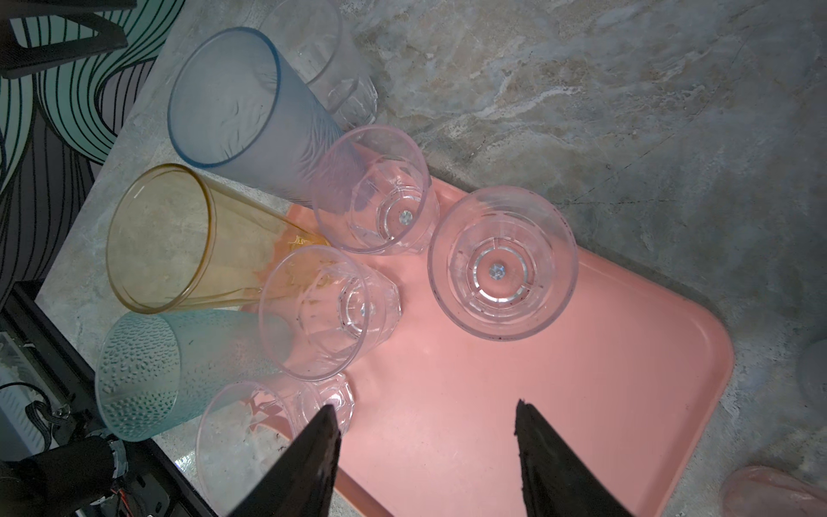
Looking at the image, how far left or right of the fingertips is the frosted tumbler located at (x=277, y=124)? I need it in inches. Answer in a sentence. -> I need to move sideways to line up with the frosted tumbler located at (x=277, y=124), and the move is 3.4 inches left.
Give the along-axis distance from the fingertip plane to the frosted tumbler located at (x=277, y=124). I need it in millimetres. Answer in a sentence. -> Counting only the direction the gripper points, the frosted tumbler located at (x=277, y=124) is ahead of the jaw tips by 123 millimetres.
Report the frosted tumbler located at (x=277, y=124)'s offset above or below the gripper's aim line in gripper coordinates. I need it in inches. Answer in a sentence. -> The TCP, moving up or down in gripper coordinates to center on the frosted tumbler located at (x=277, y=124), needs to go 3.0 inches up.
